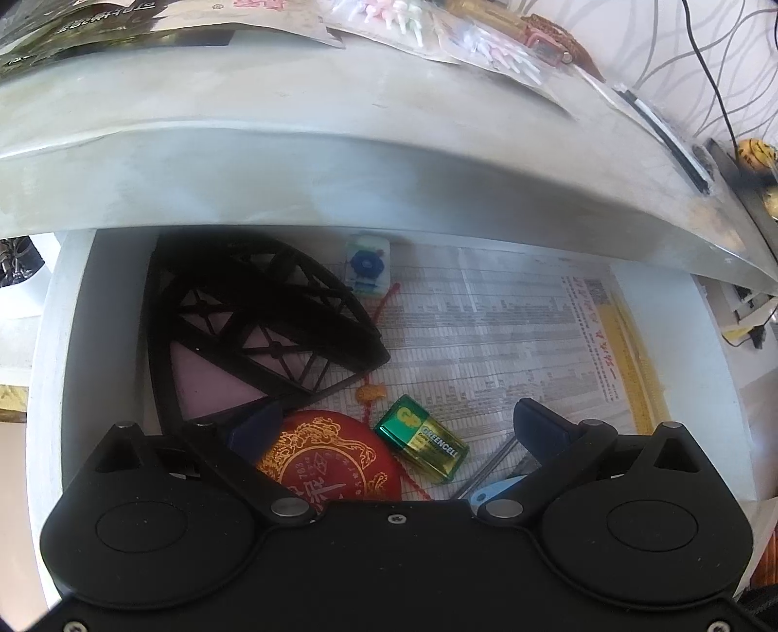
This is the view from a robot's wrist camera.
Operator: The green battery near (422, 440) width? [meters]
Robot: 0.023 m
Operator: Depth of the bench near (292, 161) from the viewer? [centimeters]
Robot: 7.1 cm
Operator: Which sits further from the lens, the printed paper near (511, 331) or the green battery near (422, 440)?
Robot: the printed paper
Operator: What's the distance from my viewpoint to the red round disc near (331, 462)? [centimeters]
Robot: 14.1 cm
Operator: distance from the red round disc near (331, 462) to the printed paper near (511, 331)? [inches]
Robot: 5.5 in
